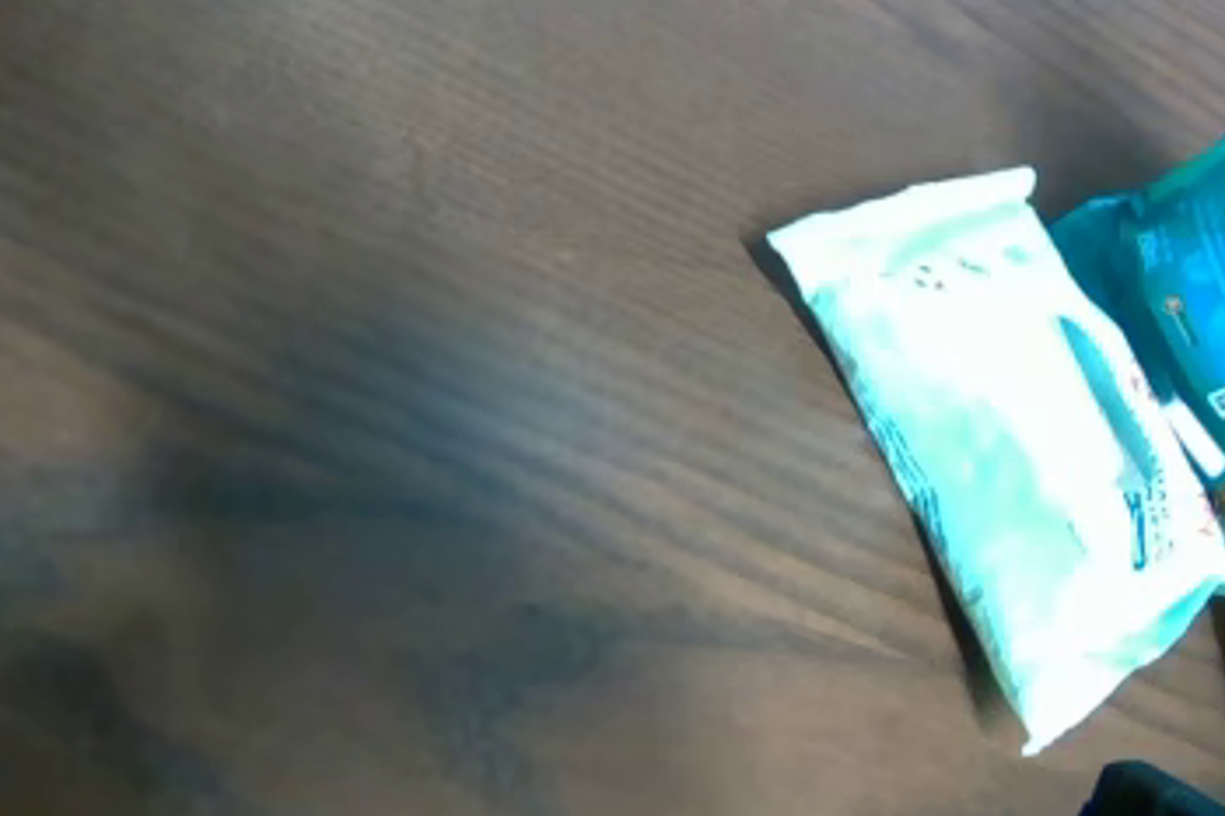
If the robot turned its wrist camera as little as possible so that the white wipes pack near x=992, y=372 ended up dead centre, would it turn left or right?
right
Pulling the white wipes pack toward the side edge of the photo it's farthest from: right or left?
left
